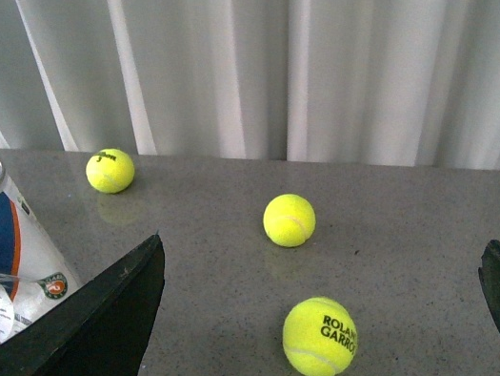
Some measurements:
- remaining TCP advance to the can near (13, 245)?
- About 11 centimetres.
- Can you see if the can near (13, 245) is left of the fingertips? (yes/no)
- Yes.
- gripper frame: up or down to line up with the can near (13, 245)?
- Down.
